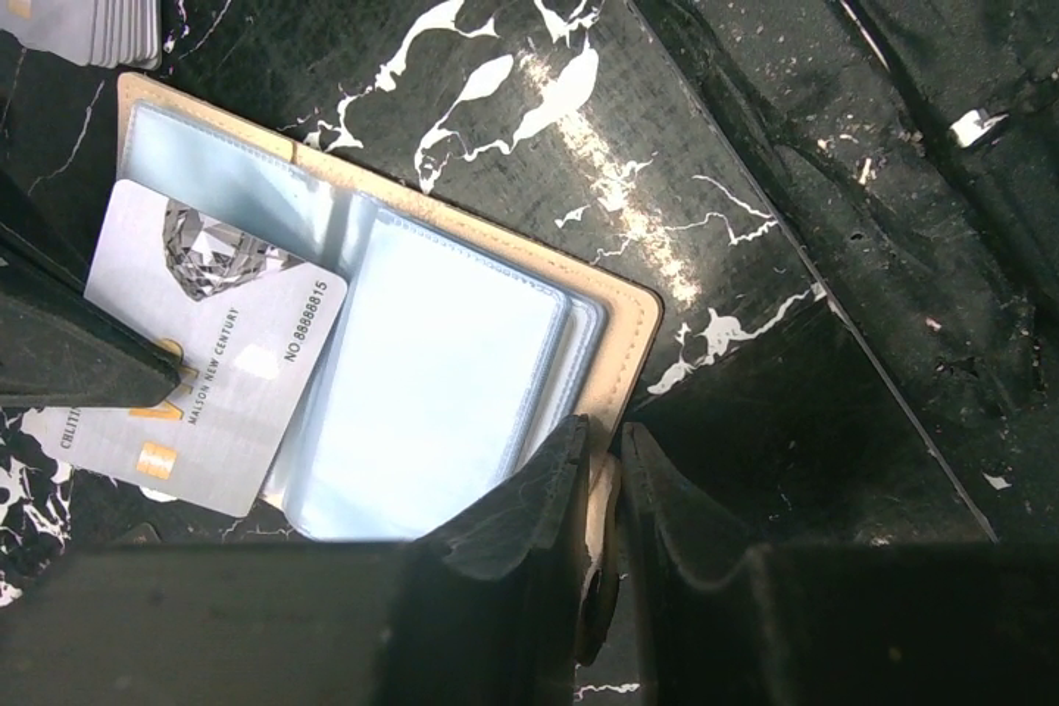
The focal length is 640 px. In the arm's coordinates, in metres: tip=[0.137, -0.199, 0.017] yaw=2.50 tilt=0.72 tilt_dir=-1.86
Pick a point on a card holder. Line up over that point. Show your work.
Card holder: at (625, 316)
Going straight down, the gripper lands at: (607, 429)
Offset right in the picture ≈ 0.004 m
Offset up in the picture ≈ 0.028 m
Picture right, in the arm's axes = (cos(yaw), sin(yaw)) = (cos(2.50), sin(2.50)) = (-0.801, 0.598)
Picture up, in the arm's axes = (-sin(yaw), cos(yaw)) = (-0.598, -0.801)
Move = offset right × picture right + offset up × picture up = 0.004 × (-0.801, 0.598) + 0.028 × (-0.598, -0.801) = (-0.020, -0.020) m
New position = tip + move = (0.137, -0.199) + (-0.020, -0.020) = (0.117, -0.219) m
Distance to move = √((-0.020)² + (-0.020)²) = 0.028 m
Lined up to begin with (within 0.02 m)? 0.028 ≥ 0.02, so no
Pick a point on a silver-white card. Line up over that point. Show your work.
Silver-white card: at (221, 383)
Going straight down, the gripper lands at: (607, 429)
Offset right in the picture ≈ -0.102 m
Offset up in the picture ≈ 0.008 m
Picture right, in the arm's axes = (cos(yaw), sin(yaw)) = (cos(2.50), sin(2.50)) = (-0.801, 0.598)
Picture up, in the arm's axes = (-sin(yaw), cos(yaw)) = (-0.598, -0.801)
Move = offset right × picture right + offset up × picture up = -0.102 × (-0.801, 0.598) + 0.008 × (-0.598, -0.801) = (0.077, -0.067) m
New position = tip + move = (0.137, -0.199) + (0.077, -0.067) = (0.214, -0.266) m
Distance to move = √(0.077² + (-0.067)²) = 0.102 m
Lined up to begin with (within 0.02 m)? 0.102 ≥ 0.02, so no
